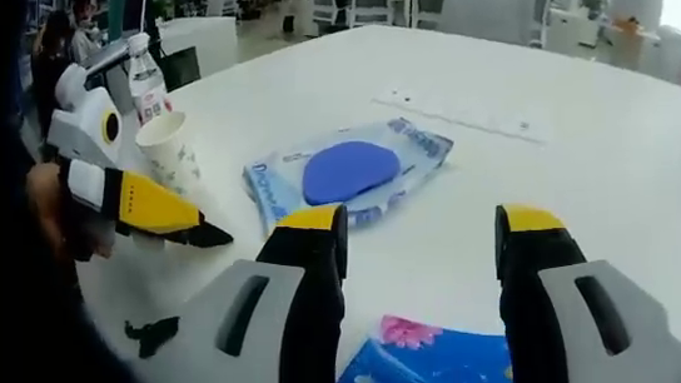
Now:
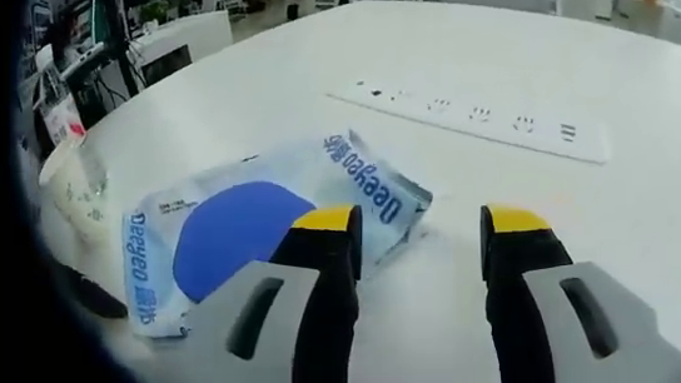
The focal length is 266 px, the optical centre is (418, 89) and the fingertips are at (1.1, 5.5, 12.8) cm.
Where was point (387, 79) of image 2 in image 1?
[414, 89]
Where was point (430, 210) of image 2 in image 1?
[452, 151]
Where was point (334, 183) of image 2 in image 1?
[401, 141]
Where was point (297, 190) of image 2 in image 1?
[381, 145]
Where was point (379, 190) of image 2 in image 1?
[427, 142]
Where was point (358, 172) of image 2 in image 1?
[415, 135]
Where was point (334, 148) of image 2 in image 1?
[395, 125]
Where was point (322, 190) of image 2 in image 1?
[395, 145]
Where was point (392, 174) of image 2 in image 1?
[433, 134]
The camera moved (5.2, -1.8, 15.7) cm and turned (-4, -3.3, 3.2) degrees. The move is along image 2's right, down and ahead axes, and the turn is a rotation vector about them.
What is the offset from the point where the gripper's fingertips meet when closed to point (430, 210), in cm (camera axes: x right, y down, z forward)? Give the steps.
Same point in image 1: (452, 151)
Lens distortion: too large to triangulate
Depth ≈ 15.1 cm
Right of the camera ≈ 0.7 cm
Down from the camera ≈ 7.4 cm
From the fingertips = (right, down, depth) - fingertips = (0.7, 7.4, 15.1) - (1.1, 5.5, 12.8) = (-0.4, 1.9, 2.3) cm
Between the fingers? no
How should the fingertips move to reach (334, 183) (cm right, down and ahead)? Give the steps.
Same point in image 1: (401, 141)
Lens distortion: small
Without the rotation = (401, 141) rotated by (4, 3.3, -3.2) degrees = (419, 122)
Disparity in x = 419 - 334 = 85 px
Pixels from centre = 419 - 418 = 1 px
Depth = (focal length × move right - pixels from centre × move ahead) / disparity = (266 × 5.2 - 1 × 15.7) / 85 = (1383.2 - 15.7) / 85 = 1367.5 / 85 = 16.1 cm
Right of the camera ≈ -5.5 cm
Down from the camera ≈ 6.1 cm
From the fingertips = (right, down, depth) - fingertips = (-5.5, 6.1, 16.1) - (1.1, 5.5, 12.8) = (-6.6, 0.6, 3.3) cm
Between the fingers? no
